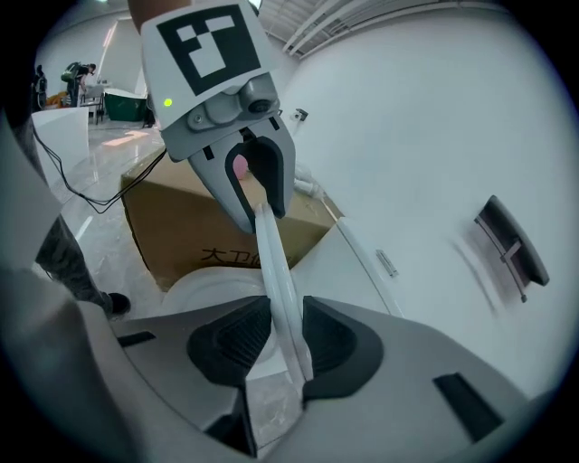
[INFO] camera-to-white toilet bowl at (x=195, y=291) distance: 32.6 centimeters.
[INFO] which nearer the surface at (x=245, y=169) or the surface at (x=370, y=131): The surface at (x=245, y=169).
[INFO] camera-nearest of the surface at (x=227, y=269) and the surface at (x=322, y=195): The surface at (x=227, y=269).
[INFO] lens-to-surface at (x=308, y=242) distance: 51.9 centimeters.
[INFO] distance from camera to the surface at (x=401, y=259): 42.1 centimeters.
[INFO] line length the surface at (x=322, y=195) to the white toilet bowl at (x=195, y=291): 67.1 centimeters.
